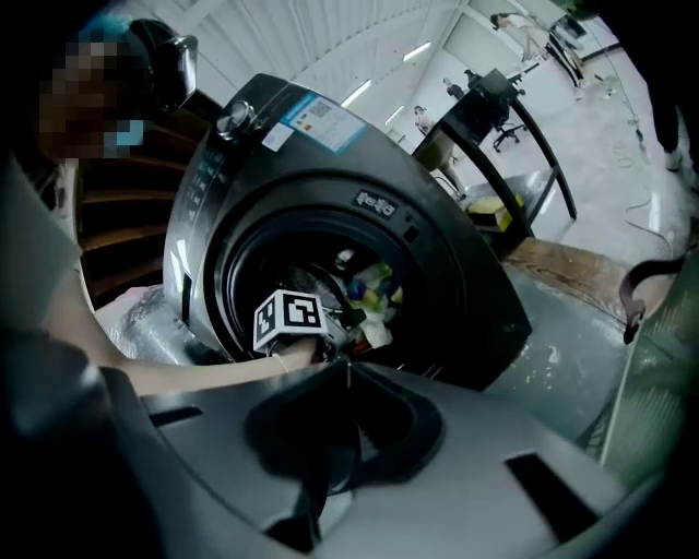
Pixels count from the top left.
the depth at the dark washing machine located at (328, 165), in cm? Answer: Approx. 18.2cm
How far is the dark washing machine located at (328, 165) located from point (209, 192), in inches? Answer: Approx. 7.8in
